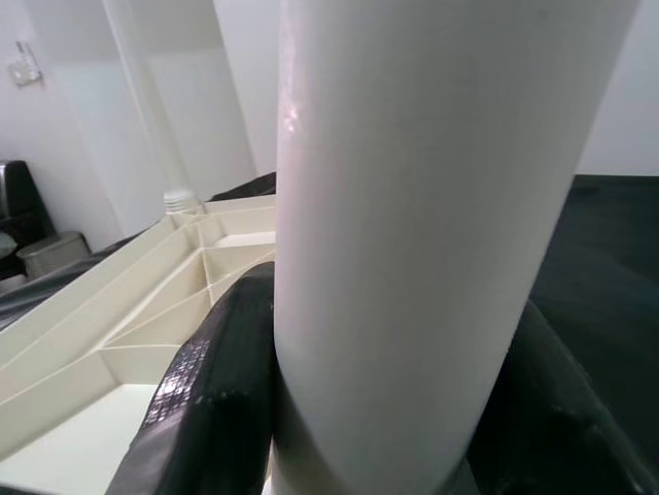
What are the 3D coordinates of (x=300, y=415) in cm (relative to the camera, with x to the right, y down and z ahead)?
(-0.4, 2.5, 6.1)

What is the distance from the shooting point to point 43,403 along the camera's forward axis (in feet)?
0.993

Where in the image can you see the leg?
[413,206]

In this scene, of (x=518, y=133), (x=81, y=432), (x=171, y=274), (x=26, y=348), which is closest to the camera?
(x=518, y=133)

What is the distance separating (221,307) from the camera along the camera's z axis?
2.69 inches

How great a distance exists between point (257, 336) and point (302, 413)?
13mm

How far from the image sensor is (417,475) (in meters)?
0.060

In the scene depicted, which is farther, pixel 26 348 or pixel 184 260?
pixel 184 260

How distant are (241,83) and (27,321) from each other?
647 millimetres

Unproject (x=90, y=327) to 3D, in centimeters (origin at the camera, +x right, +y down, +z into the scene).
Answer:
(-22.5, 8.0, 39.2)

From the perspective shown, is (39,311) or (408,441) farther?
(39,311)

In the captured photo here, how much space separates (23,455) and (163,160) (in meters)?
0.407

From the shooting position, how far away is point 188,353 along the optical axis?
2.38 inches

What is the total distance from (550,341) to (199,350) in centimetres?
5.2

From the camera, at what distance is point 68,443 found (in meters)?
0.278

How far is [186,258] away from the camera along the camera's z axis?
534mm

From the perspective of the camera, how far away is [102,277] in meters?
0.463

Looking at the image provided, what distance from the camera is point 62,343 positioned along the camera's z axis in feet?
1.201
